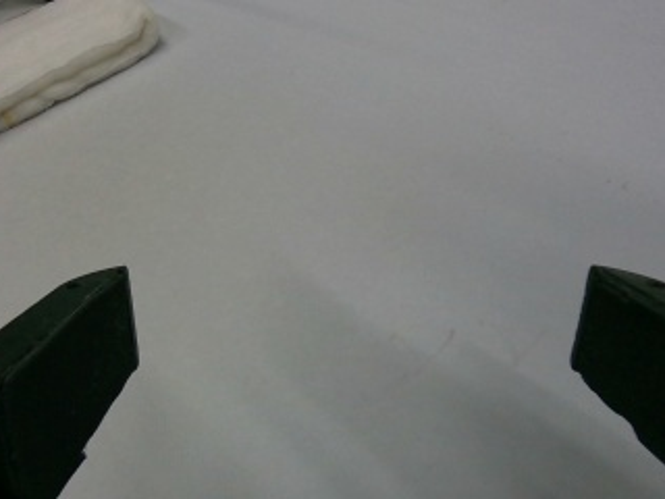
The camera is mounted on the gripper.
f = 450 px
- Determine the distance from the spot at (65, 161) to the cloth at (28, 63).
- About 7.9 centimetres, straight-line.
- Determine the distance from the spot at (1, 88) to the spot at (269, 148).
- About 16.3 centimetres, straight-line.
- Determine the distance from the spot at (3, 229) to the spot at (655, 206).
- About 25.7 centimetres, straight-line.
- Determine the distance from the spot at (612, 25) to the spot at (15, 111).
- About 30.1 centimetres, straight-line.
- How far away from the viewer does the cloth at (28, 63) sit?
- That's 24.6 centimetres.
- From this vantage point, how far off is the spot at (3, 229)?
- I'd estimate 19.5 centimetres.
